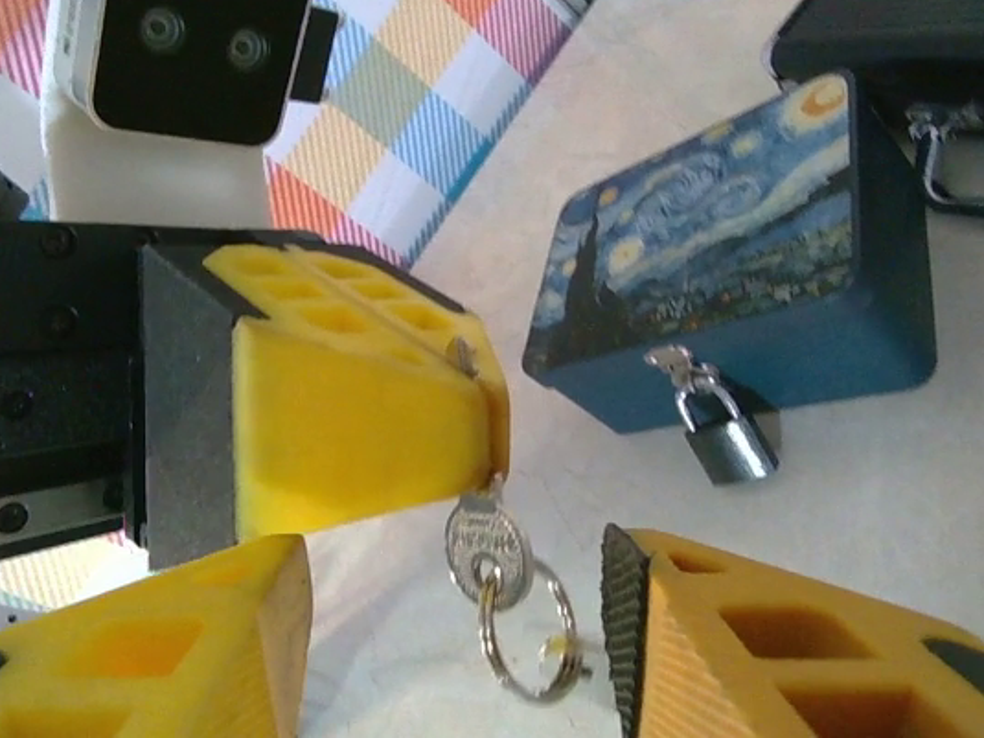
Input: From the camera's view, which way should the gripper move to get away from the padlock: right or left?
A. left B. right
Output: A
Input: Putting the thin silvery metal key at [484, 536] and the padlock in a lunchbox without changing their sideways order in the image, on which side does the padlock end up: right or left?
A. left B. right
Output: B
